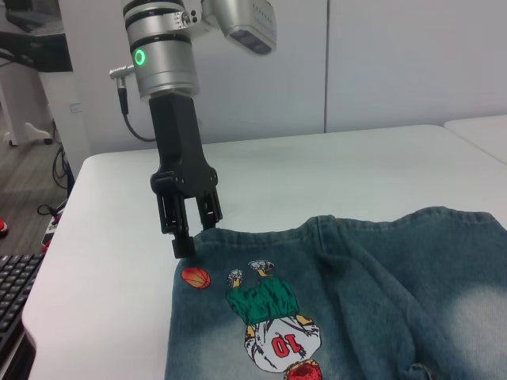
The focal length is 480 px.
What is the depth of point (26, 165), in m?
2.246
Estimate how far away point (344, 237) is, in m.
0.451
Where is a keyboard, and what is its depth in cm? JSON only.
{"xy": [16, 285], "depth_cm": 69.8}
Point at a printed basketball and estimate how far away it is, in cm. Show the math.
Location: (196, 278)
Edges: (181, 277), (210, 277)
Size in pixels = 210 - 181 = 29 px
Actual size: about 2.5 cm
Depth = focal length * actual size / size in pixels = 480 * 2.5 / 29 = 41.4 cm
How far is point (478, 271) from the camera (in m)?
0.426
